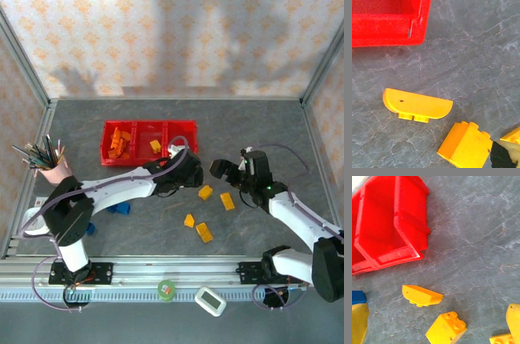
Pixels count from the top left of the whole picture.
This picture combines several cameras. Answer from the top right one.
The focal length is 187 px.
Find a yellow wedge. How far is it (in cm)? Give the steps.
Pixel: (465, 150)
Endpoints: (455, 166), (478, 130)
Size in pixels = sqrt((478 - 455)^2 + (166 - 130)^2) = 43 px
Actual size: about 4.0 cm
Distance from the camera = focal length * actual size / size in pixels = 187 * 4.0 / 43 = 17.4 cm
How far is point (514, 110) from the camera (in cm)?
22.7
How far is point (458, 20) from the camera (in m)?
0.228
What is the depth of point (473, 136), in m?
0.174
